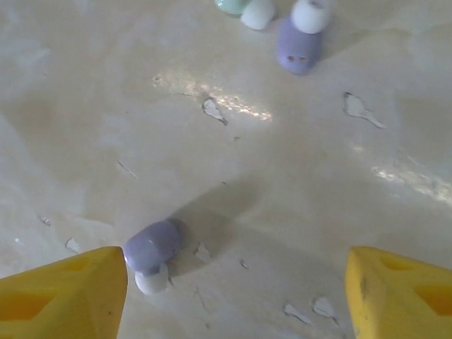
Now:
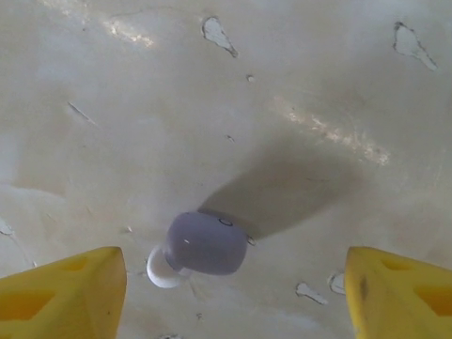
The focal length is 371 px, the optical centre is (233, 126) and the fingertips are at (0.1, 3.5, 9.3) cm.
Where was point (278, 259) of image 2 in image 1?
[267, 282]
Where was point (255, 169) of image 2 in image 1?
[244, 207]
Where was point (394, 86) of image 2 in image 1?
[348, 141]
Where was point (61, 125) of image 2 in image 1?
[112, 176]
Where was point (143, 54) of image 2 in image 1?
[164, 126]
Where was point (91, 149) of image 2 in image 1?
[131, 193]
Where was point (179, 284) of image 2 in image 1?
[192, 297]
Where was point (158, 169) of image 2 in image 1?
[176, 207]
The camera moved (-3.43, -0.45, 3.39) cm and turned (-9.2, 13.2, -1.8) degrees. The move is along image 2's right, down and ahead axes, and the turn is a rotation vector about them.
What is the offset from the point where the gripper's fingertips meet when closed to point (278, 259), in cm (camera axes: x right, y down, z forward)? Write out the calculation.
Same point in image 1: (267, 282)
Lens distortion: small
Without the rotation = (267, 282) rotated by (9.2, -13.2, 1.8) degrees = (178, 216)
Shift in x = 178 - 278 = -100 px
Pixels from centre = 178 - 233 = -55 px
Depth = (focal length * move right - pixels from centre * move ahead) / shift = (371 * (-3.43) - (-55) * 3.39) / (-100) = (-1272.53 - (-186.45)) / (-100) = -1086.08 / (-100) = 10.9 cm
Right of the camera = (x - centre x) * depth / focal length = (278 - 233) * 10.9 / 371 = 1.3 cm
Down from the camera = (y - centre y) * depth / focal length = (259 - 126) * 10.9 / 371 = 3.9 cm
From the fingertips = (right, down, depth) - fingertips = (1.3, 3.9, 10.9) - (0.1, 3.5, 9.3) = (1.2, 0.4, 1.6) cm
Would closing now pinch that exact spot? maybe
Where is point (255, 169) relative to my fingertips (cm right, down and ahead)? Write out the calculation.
Same point in image 1: (244, 207)
Lens distortion: small
Without the rotation = (244, 207) rotated by (9.2, -13.2, 1.8) degrees = (156, 146)
Shift in x = 156 - 255 = -99 px
Pixels from centre = 156 - 233 = -77 px
Depth = (focal length * move right - pixels from centre * move ahead) / shift = (371 * (-3.43) - (-77) * 3.39) / (-99) = (-1272.53 - (-261.03)) / (-99) = -1011.5 / (-99) = 10.2 cm
Right of the camera = (x - centre x) * depth / focal length = (255 - 233) * 10.2 / 371 = 0.6 cm
Down from the camera = (y - centre y) * depth / focal length = (169 - 126) * 10.2 / 371 = 1.2 cm
From the fingertips = (right, down, depth) - fingertips = (0.6, 1.2, 10.2) - (0.1, 3.5, 9.3) = (0.5, -2.3, 0.9) cm
Would closing now pinch that exact spot? no
